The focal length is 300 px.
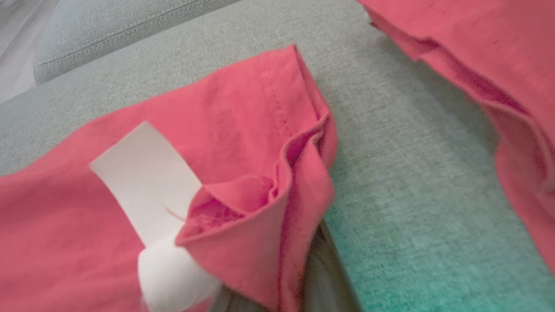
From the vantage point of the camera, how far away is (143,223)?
92 millimetres

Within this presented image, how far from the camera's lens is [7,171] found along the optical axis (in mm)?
160

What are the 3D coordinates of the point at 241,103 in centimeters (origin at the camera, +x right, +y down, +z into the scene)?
(-1.4, -2.0, 11.5)

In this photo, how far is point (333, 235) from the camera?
3.64 inches

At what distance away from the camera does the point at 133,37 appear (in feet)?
1.283

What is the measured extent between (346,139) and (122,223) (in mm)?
87

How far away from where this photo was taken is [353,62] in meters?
0.145

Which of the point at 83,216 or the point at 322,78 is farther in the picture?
the point at 322,78

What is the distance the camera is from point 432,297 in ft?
0.250

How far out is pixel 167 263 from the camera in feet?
0.243

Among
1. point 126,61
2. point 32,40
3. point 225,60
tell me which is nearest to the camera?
point 225,60

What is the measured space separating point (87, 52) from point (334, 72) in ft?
1.270

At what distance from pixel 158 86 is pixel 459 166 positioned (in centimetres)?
15.9

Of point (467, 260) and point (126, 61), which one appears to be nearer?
point (467, 260)

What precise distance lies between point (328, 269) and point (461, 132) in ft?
0.246

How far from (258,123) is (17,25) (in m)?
2.552

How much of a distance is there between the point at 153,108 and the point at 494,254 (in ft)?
0.441

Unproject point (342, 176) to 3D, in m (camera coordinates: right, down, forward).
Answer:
(0.023, 0.007, 0.105)

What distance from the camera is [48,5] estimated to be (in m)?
1.960

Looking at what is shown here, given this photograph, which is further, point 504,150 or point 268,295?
point 504,150

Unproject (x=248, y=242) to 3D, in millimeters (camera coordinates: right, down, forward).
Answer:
(-7, 21, 70)

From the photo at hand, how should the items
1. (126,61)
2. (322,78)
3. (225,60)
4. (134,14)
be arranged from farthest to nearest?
(134,14) → (126,61) → (225,60) → (322,78)

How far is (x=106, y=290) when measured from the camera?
0.082 meters
